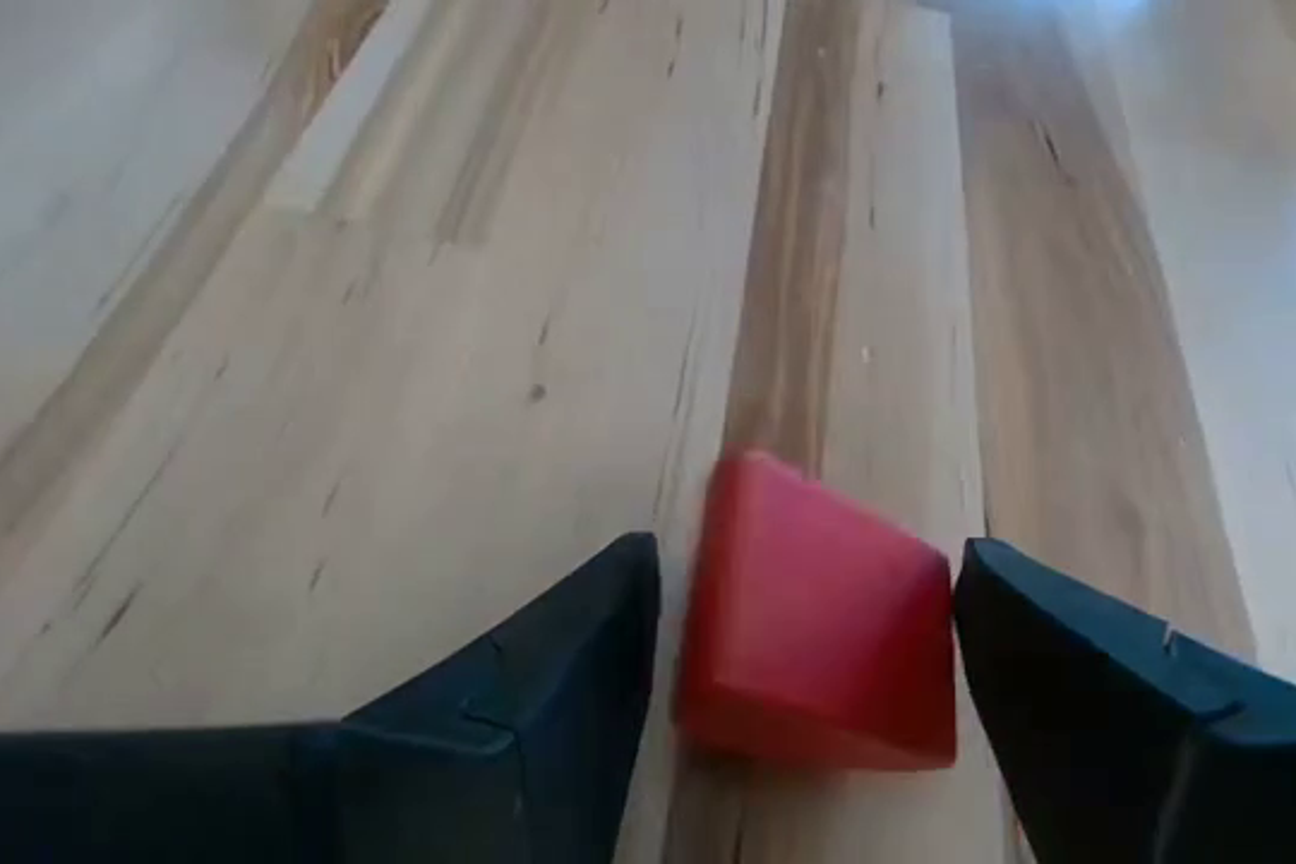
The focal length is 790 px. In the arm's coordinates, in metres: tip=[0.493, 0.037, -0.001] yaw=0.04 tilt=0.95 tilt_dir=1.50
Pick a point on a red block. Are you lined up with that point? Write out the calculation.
Red block: at (817, 651)
Going straight down, the gripper lands at: (816, 566)
Offset right in the picture: about -0.003 m
Offset up in the picture: about -0.015 m
Picture right, in the arm's axes = (cos(yaw), sin(yaw)) = (cos(0.04), sin(0.04)) = (0.999, 0.040)
Picture up, in the arm's axes = (-sin(yaw), cos(yaw)) = (-0.040, 0.999)
Move = offset right * picture right + offset up * picture up = -0.003 * (0.999, 0.040) + (-0.015) * (-0.040, 0.999) = (-0.002, -0.015) m
Target = tip + move = (0.493, 0.037) + (-0.002, -0.015) = (0.491, 0.022) m
Distance to move = sqrt((-0.002)^2 + (-0.015)^2) = 0.015 m
Lined up (within 0.02 m)? 0.015 < 0.02, so yes
